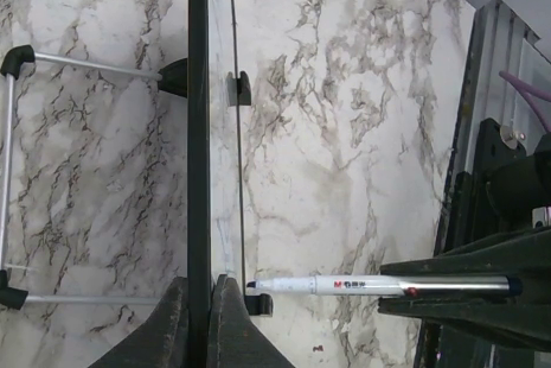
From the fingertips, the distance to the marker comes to 127 mm.
